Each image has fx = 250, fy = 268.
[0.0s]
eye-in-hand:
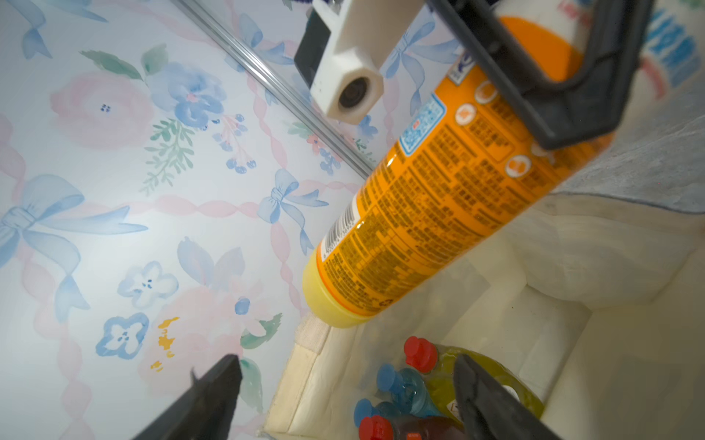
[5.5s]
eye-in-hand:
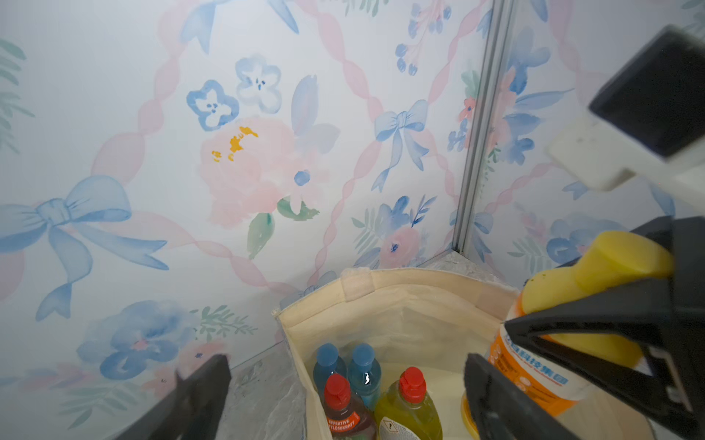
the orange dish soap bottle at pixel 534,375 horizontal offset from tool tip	Right by 123 millimetres.
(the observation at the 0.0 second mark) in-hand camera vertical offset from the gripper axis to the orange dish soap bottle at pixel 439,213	Up by 50 millimetres.
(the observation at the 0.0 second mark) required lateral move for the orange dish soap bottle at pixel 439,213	Right.
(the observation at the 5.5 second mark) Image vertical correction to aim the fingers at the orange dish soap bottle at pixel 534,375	Down.
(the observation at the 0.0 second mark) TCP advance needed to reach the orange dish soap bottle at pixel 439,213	21 millimetres.
